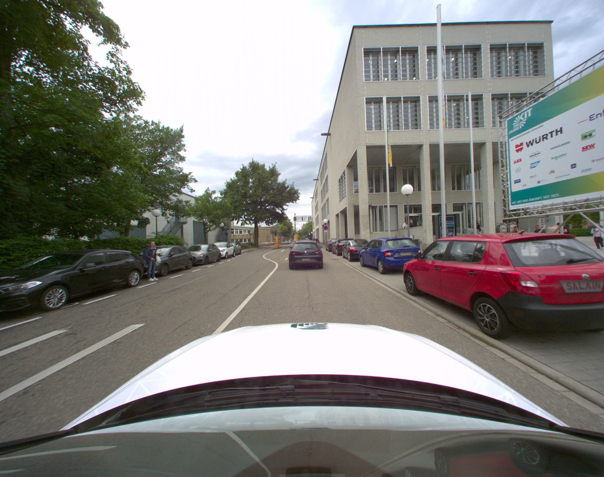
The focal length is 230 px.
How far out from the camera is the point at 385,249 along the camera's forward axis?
8.91m

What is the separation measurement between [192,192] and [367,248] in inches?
730

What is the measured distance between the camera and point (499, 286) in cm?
318

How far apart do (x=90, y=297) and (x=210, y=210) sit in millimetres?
21852

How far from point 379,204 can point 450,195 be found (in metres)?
7.85

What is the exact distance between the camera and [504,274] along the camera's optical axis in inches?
124

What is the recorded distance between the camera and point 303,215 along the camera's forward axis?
130 feet

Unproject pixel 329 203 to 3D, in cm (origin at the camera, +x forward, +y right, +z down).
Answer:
(4053, 416, -592)

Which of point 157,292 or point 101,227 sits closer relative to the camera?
point 157,292

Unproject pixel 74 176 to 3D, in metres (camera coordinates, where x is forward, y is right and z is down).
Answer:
(9.32, -9.55, -2.46)

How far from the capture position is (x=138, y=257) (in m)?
9.34

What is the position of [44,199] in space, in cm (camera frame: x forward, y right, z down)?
(1068, -1237, -177)

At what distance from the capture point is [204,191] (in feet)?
97.2

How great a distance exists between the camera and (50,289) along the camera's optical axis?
5687 millimetres

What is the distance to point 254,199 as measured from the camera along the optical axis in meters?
41.8

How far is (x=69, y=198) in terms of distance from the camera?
13.6 m

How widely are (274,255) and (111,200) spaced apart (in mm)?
13219

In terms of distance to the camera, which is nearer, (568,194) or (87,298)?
(568,194)

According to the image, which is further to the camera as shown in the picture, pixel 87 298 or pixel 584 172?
pixel 87 298

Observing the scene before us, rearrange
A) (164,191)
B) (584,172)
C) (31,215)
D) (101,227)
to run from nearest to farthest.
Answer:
(584,172) < (31,215) < (101,227) < (164,191)

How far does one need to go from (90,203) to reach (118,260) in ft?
20.1

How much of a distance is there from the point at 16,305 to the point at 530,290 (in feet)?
32.4

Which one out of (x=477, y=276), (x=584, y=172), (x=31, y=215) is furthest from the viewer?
(x=31, y=215)
